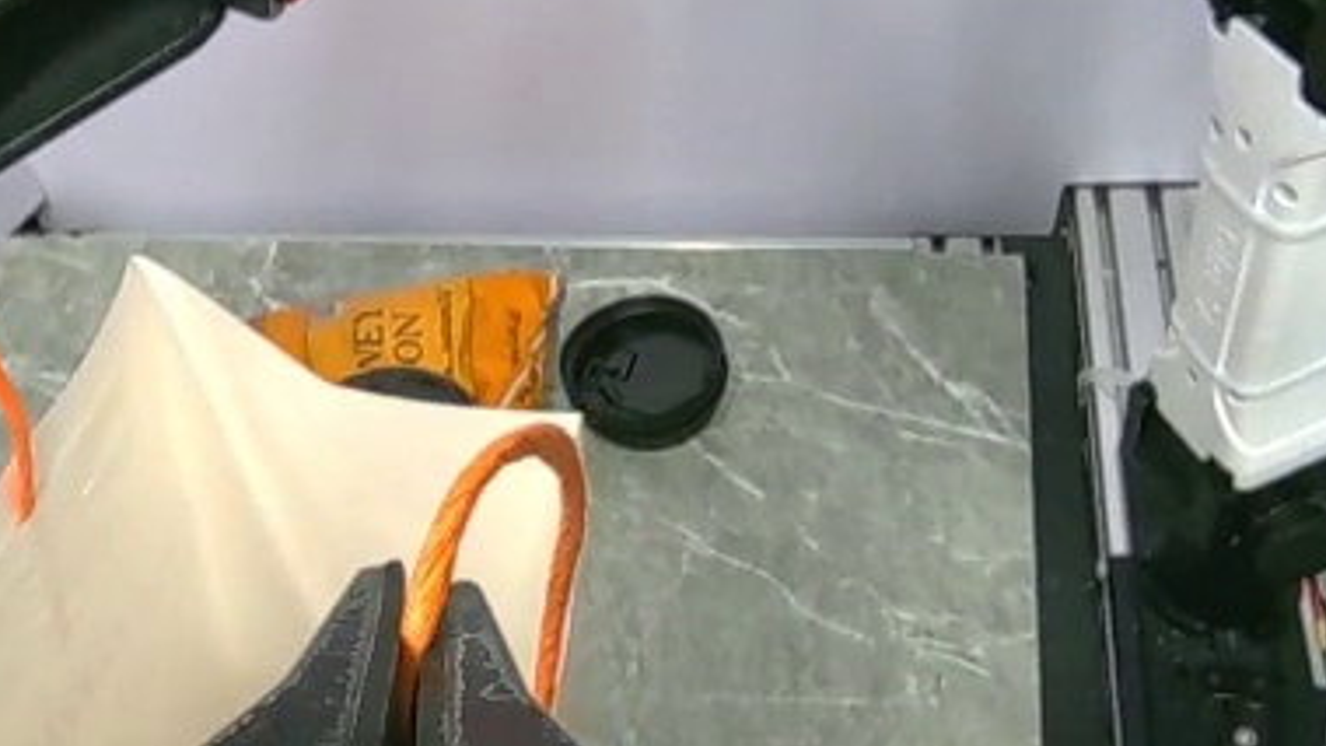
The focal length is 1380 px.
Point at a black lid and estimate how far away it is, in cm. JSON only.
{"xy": [645, 358], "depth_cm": 78.4}
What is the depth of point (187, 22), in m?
0.216
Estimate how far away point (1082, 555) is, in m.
0.686
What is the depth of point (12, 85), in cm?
20.8
